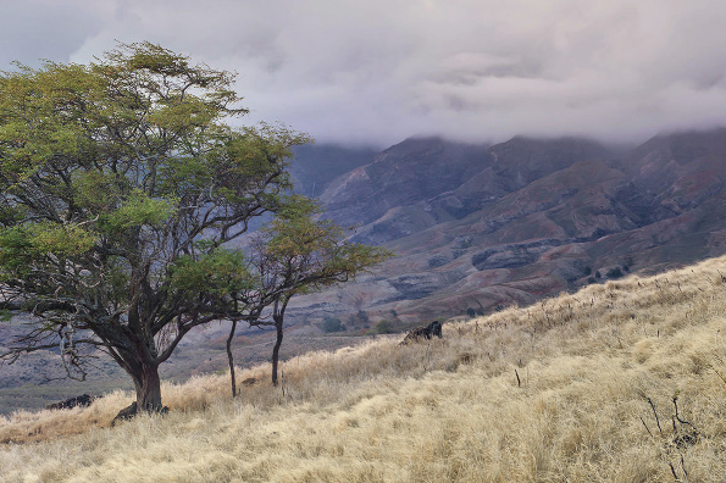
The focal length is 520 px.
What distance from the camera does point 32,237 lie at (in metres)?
12.2

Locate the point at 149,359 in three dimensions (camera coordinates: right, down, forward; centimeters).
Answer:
(-699, 381, 1629)

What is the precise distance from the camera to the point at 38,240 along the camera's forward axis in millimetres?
11931

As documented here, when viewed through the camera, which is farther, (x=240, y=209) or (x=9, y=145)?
(x=240, y=209)

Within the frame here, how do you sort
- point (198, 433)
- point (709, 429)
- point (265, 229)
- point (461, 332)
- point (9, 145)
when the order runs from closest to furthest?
1. point (709, 429)
2. point (198, 433)
3. point (9, 145)
4. point (265, 229)
5. point (461, 332)

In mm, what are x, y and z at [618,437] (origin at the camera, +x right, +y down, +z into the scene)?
(2644, 2057, 5754)

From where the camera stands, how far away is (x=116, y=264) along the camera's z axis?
16.8 metres

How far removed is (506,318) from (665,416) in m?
15.7

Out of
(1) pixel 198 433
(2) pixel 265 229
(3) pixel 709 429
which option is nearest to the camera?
(3) pixel 709 429

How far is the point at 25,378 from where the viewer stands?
7598 cm

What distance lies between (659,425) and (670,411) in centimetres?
61

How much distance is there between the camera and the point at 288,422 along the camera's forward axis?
985cm

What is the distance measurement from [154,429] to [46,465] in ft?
8.94

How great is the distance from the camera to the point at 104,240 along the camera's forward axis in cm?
1541

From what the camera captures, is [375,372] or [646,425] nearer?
[646,425]

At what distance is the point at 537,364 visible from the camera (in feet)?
33.9

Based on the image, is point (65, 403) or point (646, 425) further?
point (65, 403)

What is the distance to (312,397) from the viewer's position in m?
12.8

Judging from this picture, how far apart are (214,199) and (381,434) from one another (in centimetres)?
1210

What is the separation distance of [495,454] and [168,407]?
13.8 metres

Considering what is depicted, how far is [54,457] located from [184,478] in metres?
4.98

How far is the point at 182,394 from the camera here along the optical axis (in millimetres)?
19918

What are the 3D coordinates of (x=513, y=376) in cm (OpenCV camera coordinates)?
(264, 243, 966)
